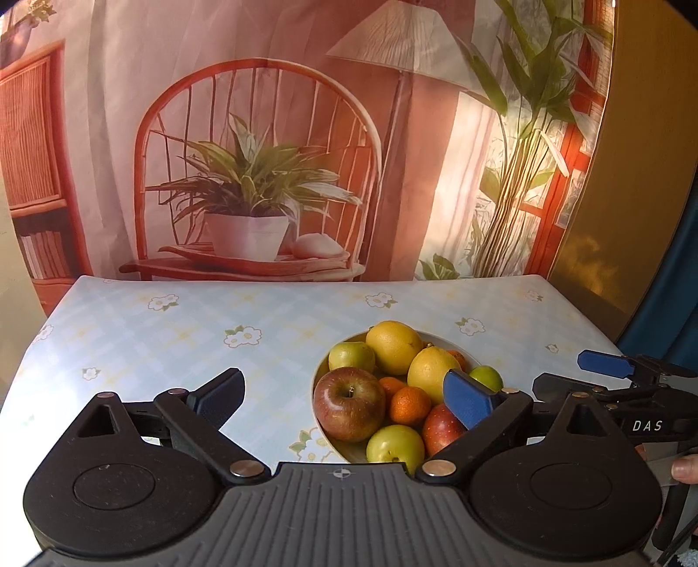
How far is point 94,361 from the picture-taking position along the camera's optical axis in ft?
0.896

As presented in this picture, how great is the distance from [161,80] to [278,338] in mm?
379

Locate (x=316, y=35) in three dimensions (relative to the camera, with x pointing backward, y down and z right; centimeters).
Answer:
(-32.4, -34.1, -3.5)

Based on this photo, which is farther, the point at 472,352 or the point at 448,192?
the point at 448,192

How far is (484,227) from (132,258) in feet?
2.102

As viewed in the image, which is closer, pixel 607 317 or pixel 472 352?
pixel 472 352

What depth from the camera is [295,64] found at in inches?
13.60

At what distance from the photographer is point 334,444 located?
23.2 centimetres

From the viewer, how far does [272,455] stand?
236 millimetres

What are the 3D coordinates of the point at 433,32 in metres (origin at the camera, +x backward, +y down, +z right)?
(-0.338, -0.376, 0.128)

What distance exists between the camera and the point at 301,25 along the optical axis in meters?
0.311

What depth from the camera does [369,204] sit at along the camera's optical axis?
0.497 meters

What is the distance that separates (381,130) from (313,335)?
0.303m

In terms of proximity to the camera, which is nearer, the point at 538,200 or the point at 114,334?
the point at 114,334

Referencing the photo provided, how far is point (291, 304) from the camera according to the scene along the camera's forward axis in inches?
16.04

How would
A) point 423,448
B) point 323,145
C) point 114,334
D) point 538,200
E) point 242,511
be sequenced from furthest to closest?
point 538,200 > point 323,145 > point 114,334 > point 423,448 > point 242,511

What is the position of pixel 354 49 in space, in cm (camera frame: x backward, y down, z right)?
(-34.5, -33.0, 1.5)

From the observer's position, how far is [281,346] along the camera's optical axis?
0.343 m

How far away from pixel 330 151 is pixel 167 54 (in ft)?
0.921

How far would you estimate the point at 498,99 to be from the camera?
42.0 centimetres

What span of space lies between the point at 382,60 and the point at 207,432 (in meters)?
0.469

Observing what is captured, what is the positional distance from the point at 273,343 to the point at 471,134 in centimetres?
43.6

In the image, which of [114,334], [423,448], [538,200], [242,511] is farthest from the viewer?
[538,200]
